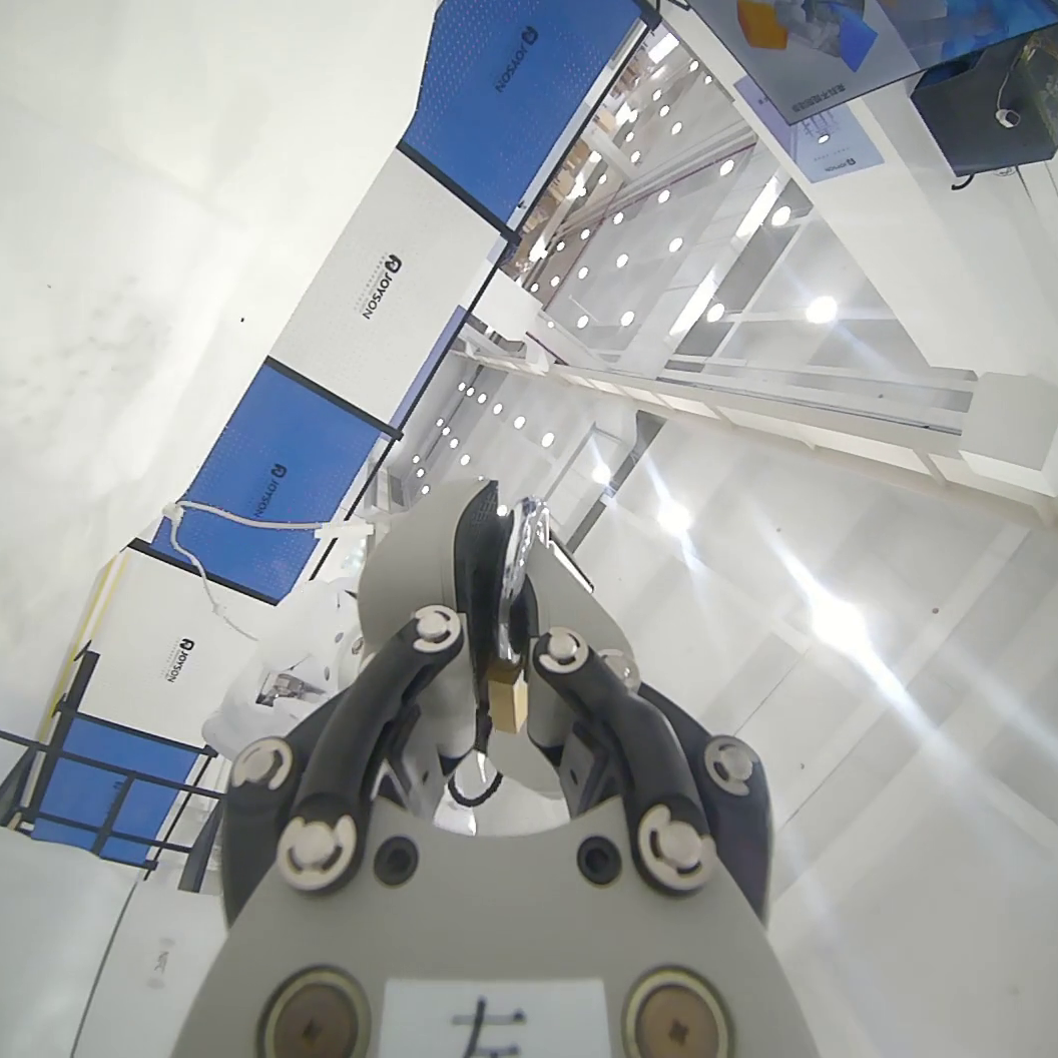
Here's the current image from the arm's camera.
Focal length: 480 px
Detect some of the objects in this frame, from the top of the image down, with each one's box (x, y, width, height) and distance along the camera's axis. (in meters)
display screen: [403, 0, 237, 221]; 2.487 m
display screen: [150, 360, 231, 243]; 3.051 m
display screen: [31, 715, 168, 151]; 3.057 m

